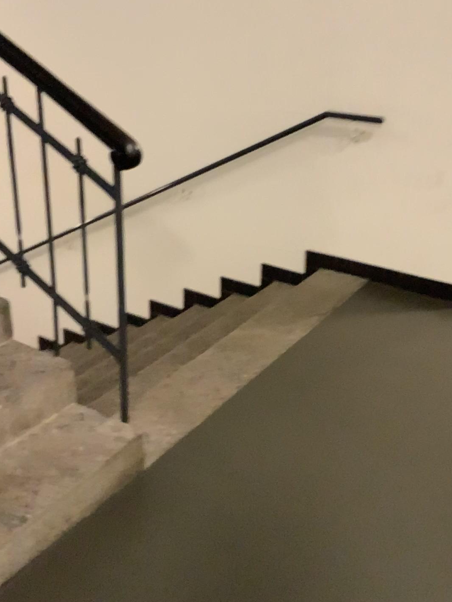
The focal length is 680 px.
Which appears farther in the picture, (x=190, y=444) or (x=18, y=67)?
(x=190, y=444)

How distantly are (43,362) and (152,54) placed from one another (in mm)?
2395

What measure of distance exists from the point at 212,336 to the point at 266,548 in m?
1.45

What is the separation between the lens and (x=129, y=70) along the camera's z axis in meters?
4.14

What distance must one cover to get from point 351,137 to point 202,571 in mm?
2363

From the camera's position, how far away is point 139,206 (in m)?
4.45

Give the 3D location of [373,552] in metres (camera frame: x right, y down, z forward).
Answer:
(0.42, 0.71, 1.97)

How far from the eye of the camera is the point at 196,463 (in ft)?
7.57

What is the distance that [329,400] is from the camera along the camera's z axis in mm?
2674

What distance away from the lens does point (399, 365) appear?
9.58 ft

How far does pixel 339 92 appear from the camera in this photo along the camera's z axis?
11.3ft

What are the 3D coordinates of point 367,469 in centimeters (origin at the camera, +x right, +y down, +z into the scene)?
(47, 56, 229)

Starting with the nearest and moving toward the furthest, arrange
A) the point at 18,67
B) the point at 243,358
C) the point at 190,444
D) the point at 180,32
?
the point at 18,67 → the point at 190,444 → the point at 243,358 → the point at 180,32

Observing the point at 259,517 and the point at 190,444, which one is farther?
the point at 190,444

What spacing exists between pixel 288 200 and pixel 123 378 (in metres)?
1.88

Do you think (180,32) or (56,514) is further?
(180,32)

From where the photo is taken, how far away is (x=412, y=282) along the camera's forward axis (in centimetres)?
363

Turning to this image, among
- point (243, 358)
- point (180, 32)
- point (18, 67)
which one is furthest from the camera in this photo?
point (180, 32)

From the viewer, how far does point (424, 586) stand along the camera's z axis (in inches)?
73.2

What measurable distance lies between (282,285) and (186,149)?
1.06 meters

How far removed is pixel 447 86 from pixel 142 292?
94.8 inches

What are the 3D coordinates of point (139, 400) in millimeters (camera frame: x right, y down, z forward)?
(-339, 386, 2699)

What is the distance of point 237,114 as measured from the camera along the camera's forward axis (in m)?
3.83
